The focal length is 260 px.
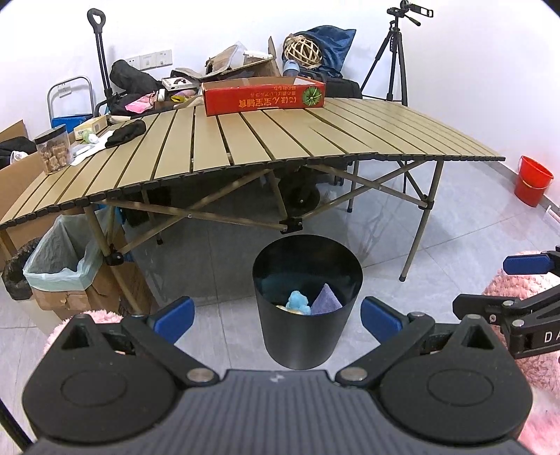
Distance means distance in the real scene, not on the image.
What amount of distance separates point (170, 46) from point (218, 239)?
3.388ft

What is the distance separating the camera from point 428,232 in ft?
3.371

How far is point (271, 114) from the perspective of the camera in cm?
60.3

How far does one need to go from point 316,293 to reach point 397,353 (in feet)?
2.067

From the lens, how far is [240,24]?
40.24 inches

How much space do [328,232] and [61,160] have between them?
93.8cm

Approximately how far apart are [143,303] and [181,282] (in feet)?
0.558

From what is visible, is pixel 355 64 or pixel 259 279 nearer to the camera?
pixel 259 279

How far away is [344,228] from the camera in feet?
3.448

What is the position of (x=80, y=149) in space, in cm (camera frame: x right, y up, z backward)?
(-49.5, 21.4, -49.1)

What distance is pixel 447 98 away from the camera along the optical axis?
1760 mm

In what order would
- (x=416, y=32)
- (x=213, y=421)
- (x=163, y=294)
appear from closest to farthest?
1. (x=213, y=421)
2. (x=163, y=294)
3. (x=416, y=32)

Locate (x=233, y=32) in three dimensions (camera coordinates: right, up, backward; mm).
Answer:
(-228, 1048, -1043)

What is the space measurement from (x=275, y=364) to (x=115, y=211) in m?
0.558

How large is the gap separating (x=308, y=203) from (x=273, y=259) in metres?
0.541

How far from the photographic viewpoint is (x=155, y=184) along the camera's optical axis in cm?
33.6

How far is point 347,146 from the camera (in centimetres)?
42.5

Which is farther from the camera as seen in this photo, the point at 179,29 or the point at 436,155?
the point at 179,29

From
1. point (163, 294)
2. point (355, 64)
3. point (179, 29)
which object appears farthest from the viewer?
point (355, 64)

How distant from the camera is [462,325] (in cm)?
7.3

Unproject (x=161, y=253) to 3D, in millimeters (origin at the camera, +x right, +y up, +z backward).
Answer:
(-449, -73, -940)

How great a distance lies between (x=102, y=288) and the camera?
0.467m

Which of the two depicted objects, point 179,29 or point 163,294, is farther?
point 179,29
